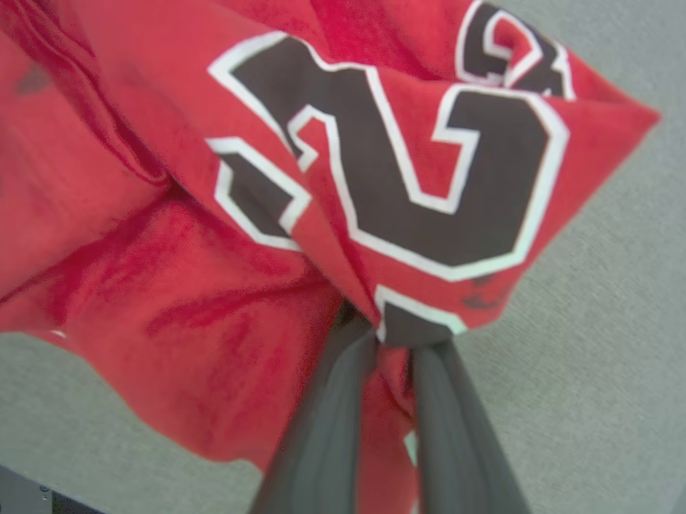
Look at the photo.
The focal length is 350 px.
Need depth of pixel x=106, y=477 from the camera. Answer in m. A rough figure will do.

About 0.16 meters.

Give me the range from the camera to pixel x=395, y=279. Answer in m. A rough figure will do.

That's 0.07 meters.

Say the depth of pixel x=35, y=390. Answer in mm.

Estimated at 150 millimeters.

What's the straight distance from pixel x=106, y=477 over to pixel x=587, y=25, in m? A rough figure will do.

Just about 0.33 meters.

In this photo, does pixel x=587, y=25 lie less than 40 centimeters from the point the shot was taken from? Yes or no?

Yes.

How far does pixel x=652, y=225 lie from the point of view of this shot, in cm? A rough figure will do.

The camera is 19 centimeters from pixel x=652, y=225.

